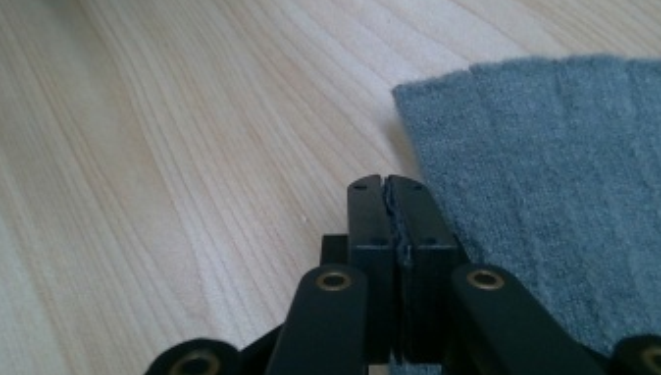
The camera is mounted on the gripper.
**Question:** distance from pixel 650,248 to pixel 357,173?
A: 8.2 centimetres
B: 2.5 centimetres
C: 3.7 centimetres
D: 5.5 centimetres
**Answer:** A

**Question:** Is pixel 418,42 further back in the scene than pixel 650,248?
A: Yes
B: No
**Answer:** A

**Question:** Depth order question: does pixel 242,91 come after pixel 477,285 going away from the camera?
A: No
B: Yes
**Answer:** B

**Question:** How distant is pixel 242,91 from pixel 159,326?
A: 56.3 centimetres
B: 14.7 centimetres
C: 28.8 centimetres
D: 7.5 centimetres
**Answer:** D

